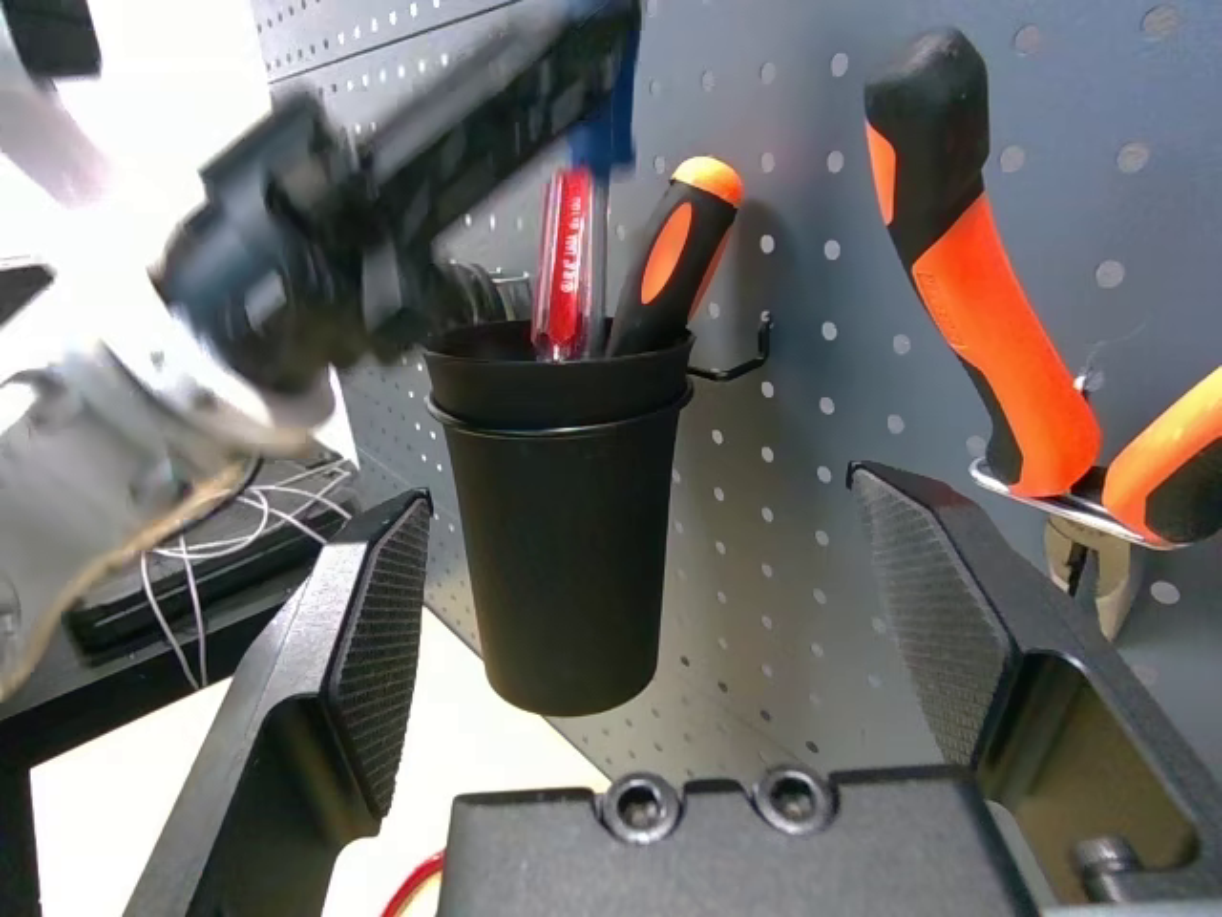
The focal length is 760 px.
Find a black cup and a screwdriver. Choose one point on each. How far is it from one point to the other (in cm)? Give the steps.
Black cup: at (562, 447), depth ~ 20.9 cm
Screwdriver: at (669, 281), depth ~ 21.6 cm
Difference in the image plane ~ 5.7 cm
Depth difference = 21.6 - 20.9 = 0.7 cm
Straight-line distance = sqrt(difference in the image plane**2 + depth difference**2) = sqrt(5.7**2 + 0.7**2) = 5.7 cm
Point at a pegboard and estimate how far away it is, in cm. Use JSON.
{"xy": [783, 667], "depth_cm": 28.5}
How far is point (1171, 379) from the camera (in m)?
0.149
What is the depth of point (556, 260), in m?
0.218
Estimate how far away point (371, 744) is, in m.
0.092
